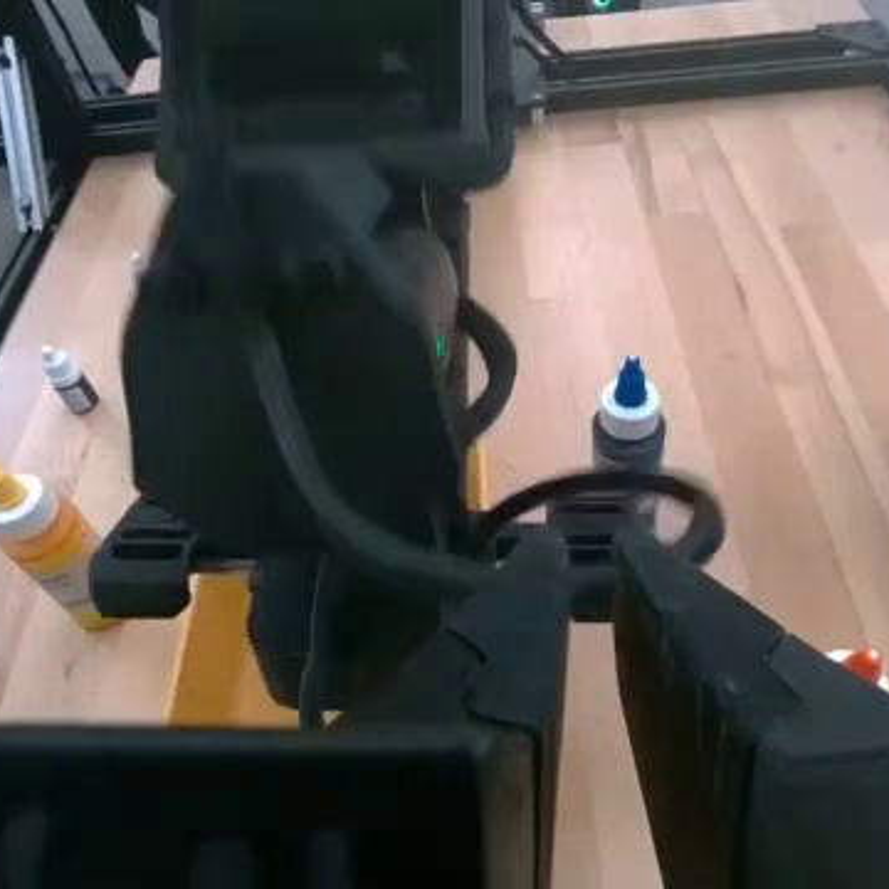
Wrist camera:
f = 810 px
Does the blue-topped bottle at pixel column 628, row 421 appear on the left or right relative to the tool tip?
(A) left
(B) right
B
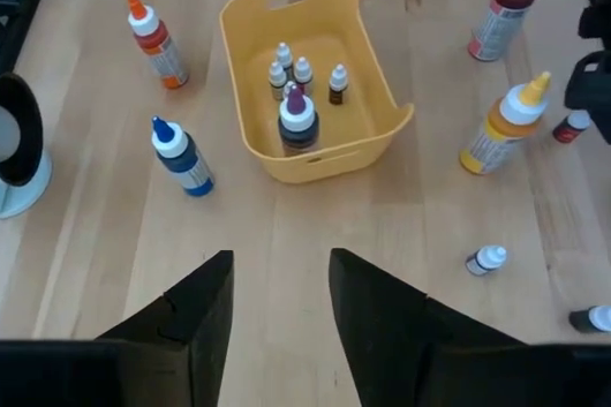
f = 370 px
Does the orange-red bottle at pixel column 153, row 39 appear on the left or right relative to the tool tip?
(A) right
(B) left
B
